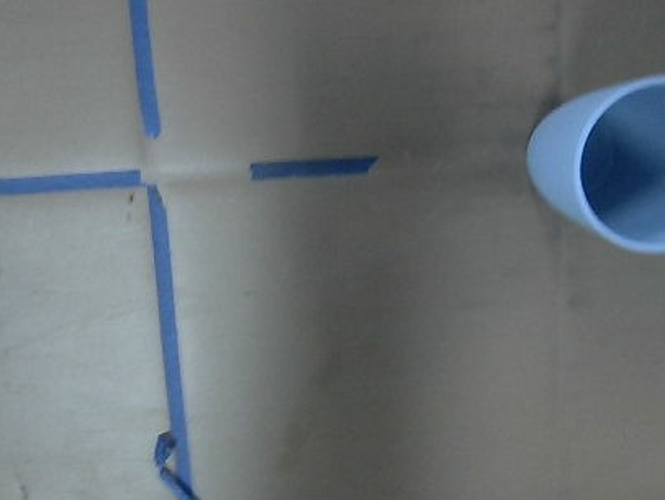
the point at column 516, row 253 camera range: 45.8cm.
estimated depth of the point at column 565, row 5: 43.2cm.
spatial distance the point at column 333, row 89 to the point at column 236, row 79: 5.5cm.
